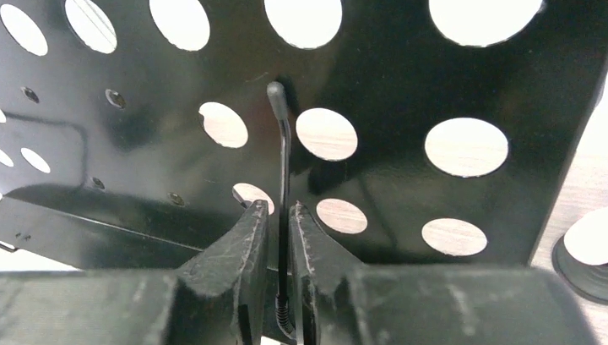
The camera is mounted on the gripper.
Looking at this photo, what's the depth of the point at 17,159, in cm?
I'd say 23.9 centimetres.
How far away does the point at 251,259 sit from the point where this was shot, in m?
About 0.087 metres.
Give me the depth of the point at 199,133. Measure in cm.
I'd estimate 14.6 centimetres.
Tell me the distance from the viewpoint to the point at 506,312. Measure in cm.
The depth is 3.3 centimetres.
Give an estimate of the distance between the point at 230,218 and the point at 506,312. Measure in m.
I'd say 0.165 metres.
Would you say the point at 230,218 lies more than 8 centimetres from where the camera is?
yes
